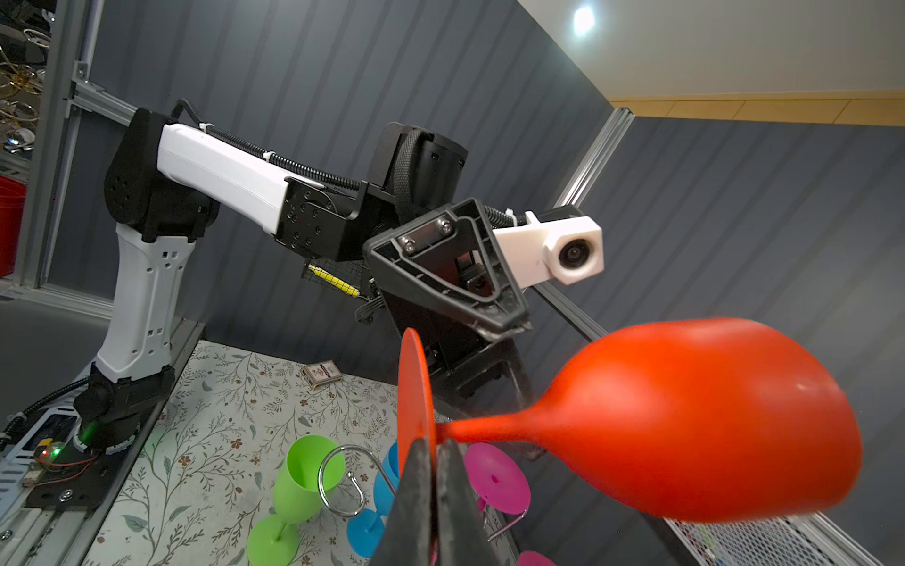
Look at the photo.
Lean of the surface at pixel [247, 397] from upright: 90°
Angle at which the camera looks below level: 15°
